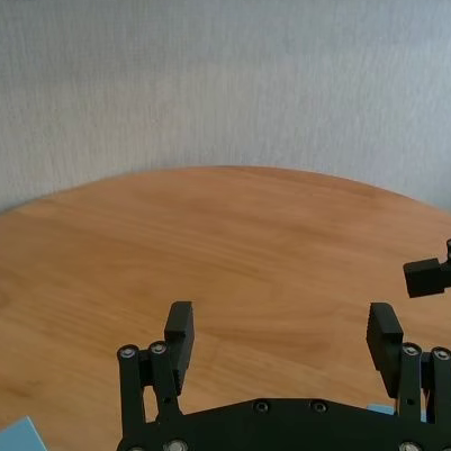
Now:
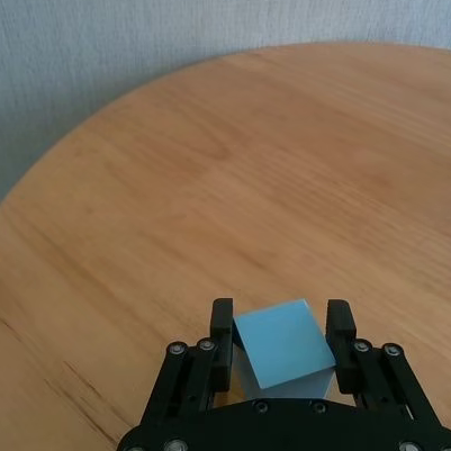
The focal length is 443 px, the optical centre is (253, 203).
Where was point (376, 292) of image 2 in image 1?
hidden
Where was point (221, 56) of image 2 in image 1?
[15, 207]
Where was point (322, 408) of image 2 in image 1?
on the gripper
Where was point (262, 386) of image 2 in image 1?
out of view
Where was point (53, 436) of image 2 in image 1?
out of view
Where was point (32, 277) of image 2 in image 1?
out of view
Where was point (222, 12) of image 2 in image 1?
[7, 173]
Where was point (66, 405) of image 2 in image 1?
out of view
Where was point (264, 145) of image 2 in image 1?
[44, 285]
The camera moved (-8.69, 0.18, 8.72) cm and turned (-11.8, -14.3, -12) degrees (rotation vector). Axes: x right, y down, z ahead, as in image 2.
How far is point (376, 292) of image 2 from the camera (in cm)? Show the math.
In image 1: hidden, so can't triangulate
Depth by eye ≈ 22.0 cm
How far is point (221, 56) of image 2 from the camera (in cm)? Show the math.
In image 1: (15, 207)
Lens distortion: small
Without the rotation = (15, 207) rotated by (11.8, 14.3, 12) degrees = (151, 83)
Parallax in x = 151 - 221 = -70 px
Pixels from centre = 151 - 253 = -102 px
Depth = (focal length × move right - pixels from centre × move ahead) / parallax = (443 × (-8.69) - (-102) × 8.72) / (-70) = (-3849.67 - (-889.44)) / (-70) = -2960.23 / (-70) = 42.3 cm
